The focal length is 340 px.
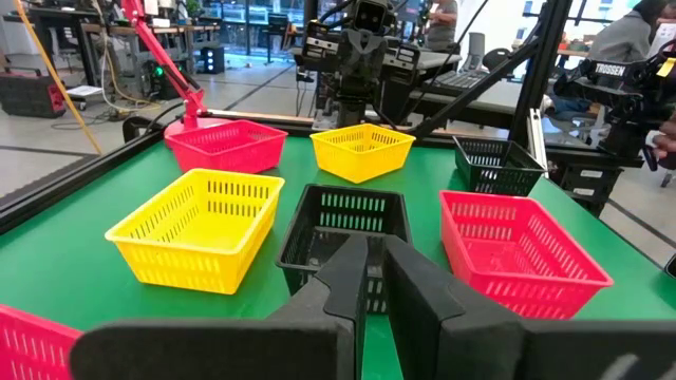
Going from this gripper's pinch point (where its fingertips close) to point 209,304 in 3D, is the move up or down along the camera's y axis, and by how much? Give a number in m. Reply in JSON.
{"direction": "down", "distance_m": 0.074}

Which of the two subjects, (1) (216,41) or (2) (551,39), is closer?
(2) (551,39)

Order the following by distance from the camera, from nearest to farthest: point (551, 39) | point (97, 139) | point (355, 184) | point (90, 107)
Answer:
point (355, 184)
point (551, 39)
point (97, 139)
point (90, 107)

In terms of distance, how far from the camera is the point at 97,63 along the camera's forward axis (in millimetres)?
3662

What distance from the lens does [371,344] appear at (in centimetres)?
26.2

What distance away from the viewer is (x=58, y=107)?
3.175m

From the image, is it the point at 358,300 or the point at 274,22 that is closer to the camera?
the point at 358,300

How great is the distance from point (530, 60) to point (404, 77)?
0.295 meters

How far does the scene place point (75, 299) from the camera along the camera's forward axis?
28.0 cm

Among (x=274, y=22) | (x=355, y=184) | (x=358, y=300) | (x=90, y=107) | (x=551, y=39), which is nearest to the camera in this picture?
(x=358, y=300)

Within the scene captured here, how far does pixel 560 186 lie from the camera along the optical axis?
73.4cm

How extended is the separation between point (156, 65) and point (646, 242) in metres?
4.797

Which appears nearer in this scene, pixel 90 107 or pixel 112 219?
pixel 112 219

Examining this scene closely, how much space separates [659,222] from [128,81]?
5.173 metres

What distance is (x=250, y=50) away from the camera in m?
5.378

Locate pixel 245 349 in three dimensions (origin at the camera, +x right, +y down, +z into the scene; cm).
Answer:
(-1.0, 1.6, 3.5)

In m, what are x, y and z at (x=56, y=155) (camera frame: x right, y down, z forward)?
(-2.038, -0.269, 2.426)

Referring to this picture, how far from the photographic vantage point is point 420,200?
0.490 metres

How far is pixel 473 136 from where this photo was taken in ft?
2.520

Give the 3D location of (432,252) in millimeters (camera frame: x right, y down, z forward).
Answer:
(101, 66, 376)

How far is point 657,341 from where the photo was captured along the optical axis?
0.035m

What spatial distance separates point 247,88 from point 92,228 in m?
4.918

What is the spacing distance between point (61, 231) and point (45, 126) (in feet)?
11.602

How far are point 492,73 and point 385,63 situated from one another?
257 mm

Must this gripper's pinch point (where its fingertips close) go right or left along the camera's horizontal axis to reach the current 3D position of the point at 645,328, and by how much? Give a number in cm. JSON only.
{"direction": "right", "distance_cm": 2.1}

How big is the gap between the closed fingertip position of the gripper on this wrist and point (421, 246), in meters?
0.290

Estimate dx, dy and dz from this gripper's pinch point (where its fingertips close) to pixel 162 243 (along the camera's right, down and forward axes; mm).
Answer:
(-149, 20, 156)
